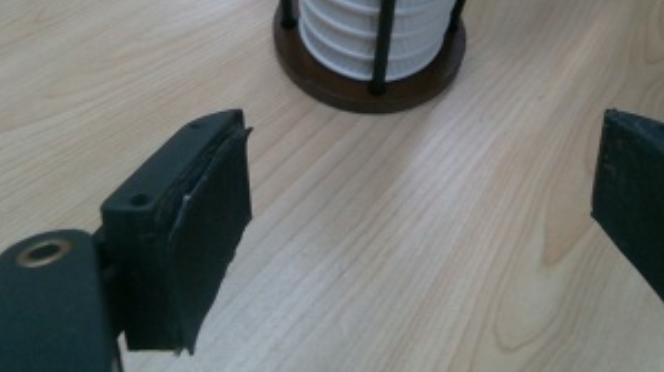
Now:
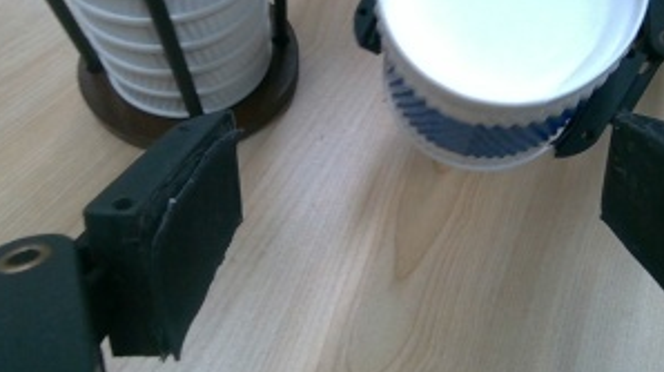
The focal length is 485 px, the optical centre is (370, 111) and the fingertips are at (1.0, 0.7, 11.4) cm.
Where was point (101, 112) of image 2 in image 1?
[292, 63]
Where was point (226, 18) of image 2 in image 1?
out of view
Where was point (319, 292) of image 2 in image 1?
[470, 262]
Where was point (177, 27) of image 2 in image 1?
out of view
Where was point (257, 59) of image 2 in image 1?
[437, 37]
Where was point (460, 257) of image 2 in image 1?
[608, 255]
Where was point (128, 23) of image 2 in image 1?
out of view
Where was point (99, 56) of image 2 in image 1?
[301, 13]
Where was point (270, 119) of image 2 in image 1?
[434, 96]
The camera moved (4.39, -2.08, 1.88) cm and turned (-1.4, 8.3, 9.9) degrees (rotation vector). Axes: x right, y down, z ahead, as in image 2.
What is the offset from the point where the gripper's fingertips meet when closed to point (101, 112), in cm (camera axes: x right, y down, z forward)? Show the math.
Same point in image 1: (292, 63)
Lens distortion: small
Without the rotation = (292, 63) rotated by (1.4, -8.3, -9.9) degrees = (209, 70)
Shift in x = 209 - 101 = 108 px
Pixels from centre = 209 - 370 = -161 px
Depth = (focal length * move right - pixels from centre * move ahead) / shift = (485 * 4.39 - (-161) * 1.88) / 108 = (2129.15 - (-302.68)) / 108 = 2431.83 / 108 = 22.5 cm
Right of the camera = (x - centre x) * depth / focal length = (101 - 370) * 22.5 / 485 = -12.5 cm
Down from the camera = (y - centre y) * depth / focal length = (112 - 111) * 22.5 / 485 = 0.0 cm
From the fingertips = (right, down, depth) - fingertips = (-12.5, 0.0, 22.5) - (1.0, 0.7, 11.4) = (-13.5, -0.7, 11.1) cm
If I closed now, would that point be between the fingertips? no
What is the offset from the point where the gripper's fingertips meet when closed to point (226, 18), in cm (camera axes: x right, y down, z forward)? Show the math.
Same point in image 1: out of view, so can't triangulate
Depth ≈ 19.1 cm
Right of the camera = (x - centre x) * depth / focal length = (226 - 370) * 19.1 / 485 = -5.7 cm
Down from the camera = (y - centre y) * depth / focal length = (18 - 111) * 19.1 / 485 = -3.7 cm
From the fingertips = (right, down, depth) - fingertips = (-5.7, -3.7, 19.1) - (1.0, 0.7, 11.4) = (-6.7, -4.4, 7.7) cm
If I closed now, would that point be between the fingertips? no
